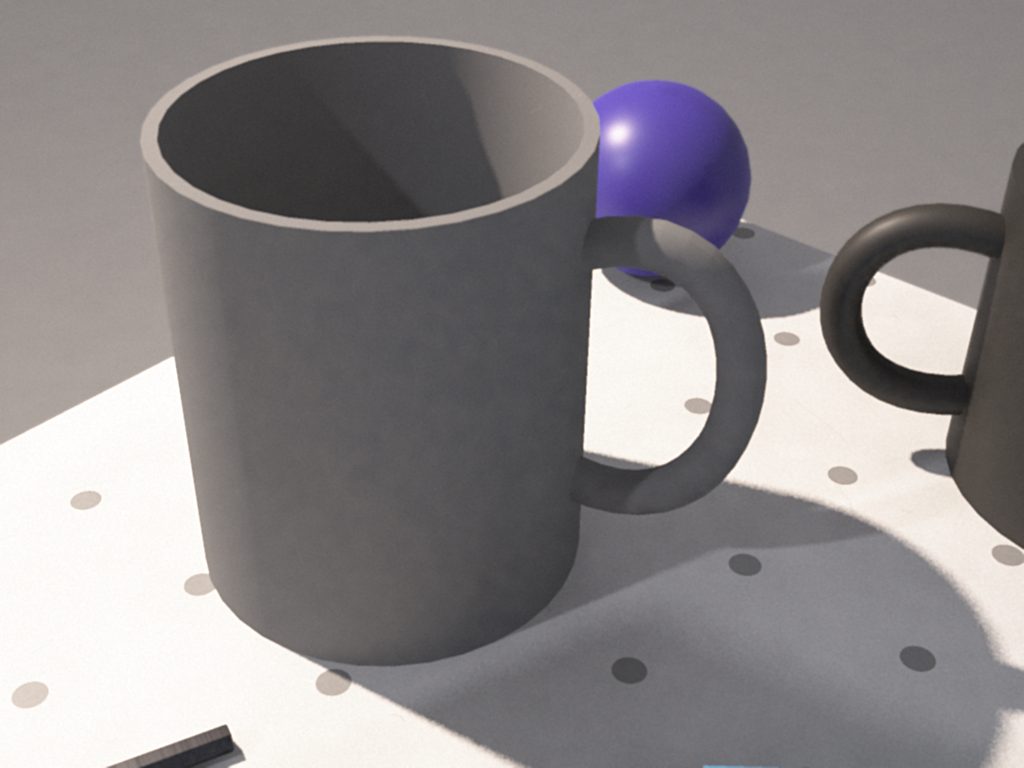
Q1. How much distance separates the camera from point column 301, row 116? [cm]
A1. Looking through the camera, point column 301, row 116 is about 30.1 cm away.

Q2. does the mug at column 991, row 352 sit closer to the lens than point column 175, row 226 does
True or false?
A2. False

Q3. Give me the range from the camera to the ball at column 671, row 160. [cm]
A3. Relative to the camera, the ball at column 671, row 160 sits at a depth of 37.9 cm.

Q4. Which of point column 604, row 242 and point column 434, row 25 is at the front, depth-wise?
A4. Of point column 604, row 242 and point column 434, row 25, the lower depth value goes to point column 604, row 242.

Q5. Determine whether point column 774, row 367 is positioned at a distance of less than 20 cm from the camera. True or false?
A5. False

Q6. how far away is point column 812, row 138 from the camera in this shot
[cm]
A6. The distance between the lens and point column 812, row 138 is 264.4 cm.

